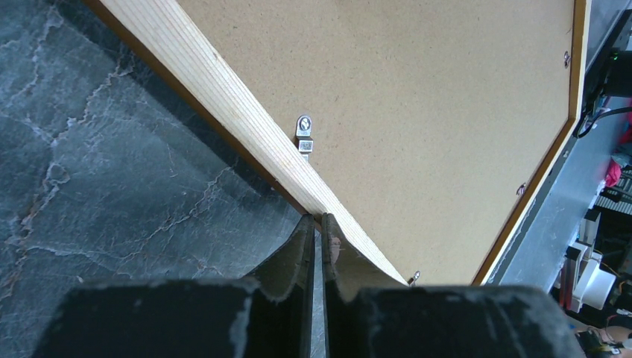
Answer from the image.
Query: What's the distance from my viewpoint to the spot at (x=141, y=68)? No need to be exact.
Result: Relative to the camera, the spot at (x=141, y=68) sits at a depth of 10 centimeters.
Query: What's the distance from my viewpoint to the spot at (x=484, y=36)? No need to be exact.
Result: Relative to the camera, the spot at (x=484, y=36) sits at a depth of 21 centimeters.
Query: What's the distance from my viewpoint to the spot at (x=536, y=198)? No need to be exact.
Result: Relative to the camera, the spot at (x=536, y=198) sits at a depth of 44 centimeters.
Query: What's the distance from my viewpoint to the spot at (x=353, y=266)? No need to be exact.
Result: Relative to the camera, the spot at (x=353, y=266) sits at a depth of 9 centimeters.
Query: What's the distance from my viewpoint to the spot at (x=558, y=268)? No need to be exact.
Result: Relative to the camera, the spot at (x=558, y=268) sits at a depth of 76 centimeters.
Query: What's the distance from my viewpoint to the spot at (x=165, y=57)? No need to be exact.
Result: Relative to the camera, the spot at (x=165, y=57) sits at a depth of 9 centimeters.
